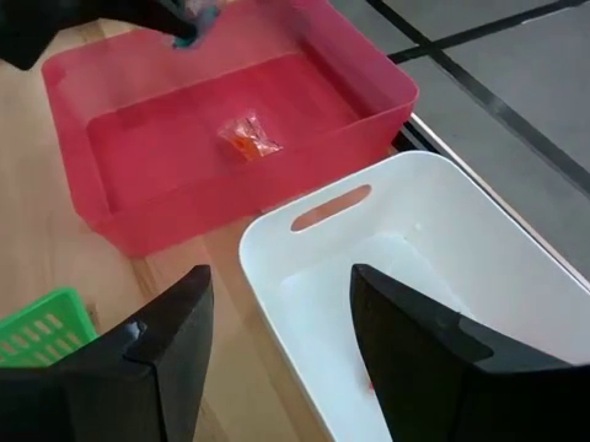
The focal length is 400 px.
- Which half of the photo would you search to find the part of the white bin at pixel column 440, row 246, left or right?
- right
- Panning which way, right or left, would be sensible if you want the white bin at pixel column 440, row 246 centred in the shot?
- right
